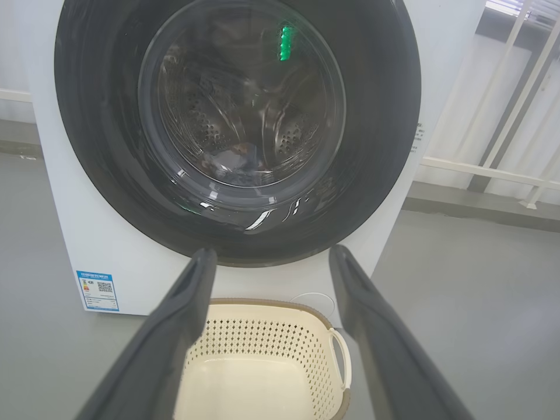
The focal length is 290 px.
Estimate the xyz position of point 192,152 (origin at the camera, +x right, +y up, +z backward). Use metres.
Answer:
(-0.145, 0.094, -0.467)

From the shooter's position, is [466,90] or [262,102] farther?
[466,90]

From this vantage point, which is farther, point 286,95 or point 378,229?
point 378,229

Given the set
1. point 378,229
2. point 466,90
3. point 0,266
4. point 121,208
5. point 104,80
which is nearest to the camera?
point 104,80

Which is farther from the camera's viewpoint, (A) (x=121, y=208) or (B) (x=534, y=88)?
(B) (x=534, y=88)

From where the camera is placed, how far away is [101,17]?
0.302 metres

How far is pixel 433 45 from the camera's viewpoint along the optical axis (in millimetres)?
368

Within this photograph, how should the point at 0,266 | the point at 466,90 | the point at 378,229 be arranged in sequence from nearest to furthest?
the point at 378,229 → the point at 0,266 → the point at 466,90

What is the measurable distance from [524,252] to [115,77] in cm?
149.8

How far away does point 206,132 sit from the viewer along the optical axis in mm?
459

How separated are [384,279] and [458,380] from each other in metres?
0.309

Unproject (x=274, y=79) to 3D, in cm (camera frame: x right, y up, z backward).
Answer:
(-0.8, 18.7, -40.2)

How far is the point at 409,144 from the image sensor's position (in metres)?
0.381

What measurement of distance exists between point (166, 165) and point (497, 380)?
0.807 metres

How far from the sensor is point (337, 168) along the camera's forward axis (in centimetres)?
42.0

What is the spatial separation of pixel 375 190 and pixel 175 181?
1.014ft

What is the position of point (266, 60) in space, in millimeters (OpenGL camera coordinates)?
(-18, 204, -381)

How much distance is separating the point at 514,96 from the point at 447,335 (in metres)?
1.202

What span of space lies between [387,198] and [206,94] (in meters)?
0.339

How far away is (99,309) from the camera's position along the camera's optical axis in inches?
22.48

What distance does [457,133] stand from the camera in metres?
1.321

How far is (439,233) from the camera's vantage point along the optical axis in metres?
1.188

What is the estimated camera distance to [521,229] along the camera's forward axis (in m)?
1.334
